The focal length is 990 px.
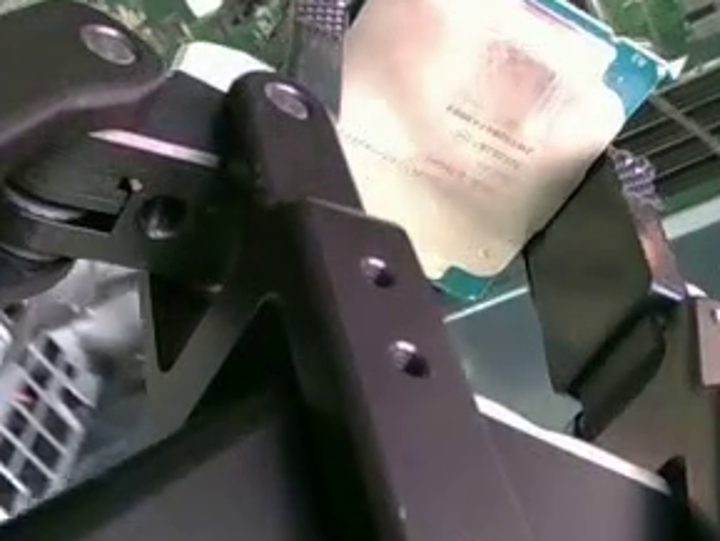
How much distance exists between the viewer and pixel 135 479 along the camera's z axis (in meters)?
0.068

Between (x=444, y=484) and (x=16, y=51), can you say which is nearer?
(x=444, y=484)

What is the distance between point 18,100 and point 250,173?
0.90 inches

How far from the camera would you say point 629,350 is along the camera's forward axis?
12.8 cm

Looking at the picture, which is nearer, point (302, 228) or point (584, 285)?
point (302, 228)

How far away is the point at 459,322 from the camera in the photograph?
365 mm

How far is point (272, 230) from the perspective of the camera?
92 mm

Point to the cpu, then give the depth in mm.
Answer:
(492,123), 143 mm

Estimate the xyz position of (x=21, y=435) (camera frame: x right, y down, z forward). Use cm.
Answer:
(-12.5, 6.0, 37.2)

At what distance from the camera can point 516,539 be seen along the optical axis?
6.8 cm

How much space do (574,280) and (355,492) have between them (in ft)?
0.271

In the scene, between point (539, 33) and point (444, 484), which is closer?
point (444, 484)

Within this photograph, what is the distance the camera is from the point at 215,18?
11.83 inches

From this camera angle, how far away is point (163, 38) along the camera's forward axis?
1.040ft

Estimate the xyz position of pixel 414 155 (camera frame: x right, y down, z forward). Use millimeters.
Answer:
(8, -17, 147)

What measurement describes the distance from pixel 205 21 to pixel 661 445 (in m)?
0.242

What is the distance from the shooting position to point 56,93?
9.3 centimetres

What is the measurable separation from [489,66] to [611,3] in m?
0.183
